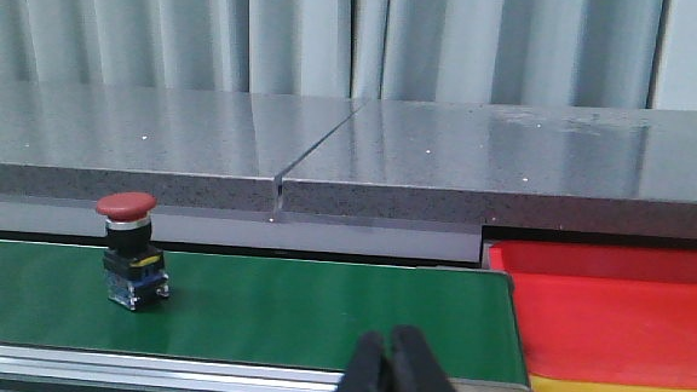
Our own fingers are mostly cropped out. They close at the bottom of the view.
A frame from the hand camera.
hmm, the red button... left of my hand or right? -> left
Say the depth of the red button. -> approx. 402 millimeters
